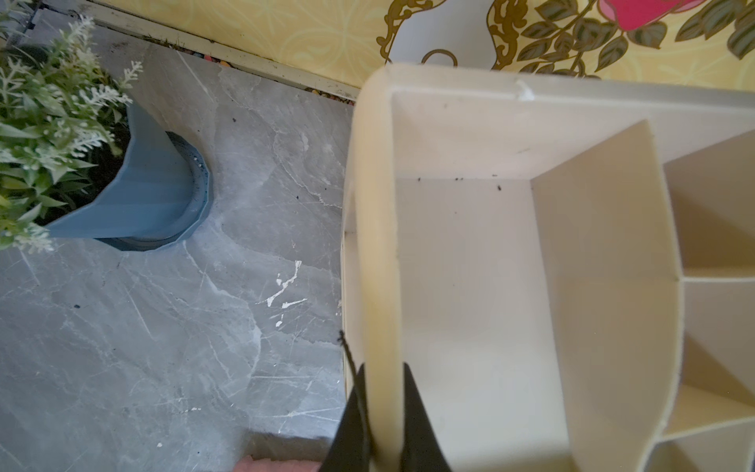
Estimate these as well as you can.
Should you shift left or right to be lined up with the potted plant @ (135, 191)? left
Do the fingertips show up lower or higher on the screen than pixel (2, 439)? higher
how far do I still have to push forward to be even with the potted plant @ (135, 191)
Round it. about 14 centimeters
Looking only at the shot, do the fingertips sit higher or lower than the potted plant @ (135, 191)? lower
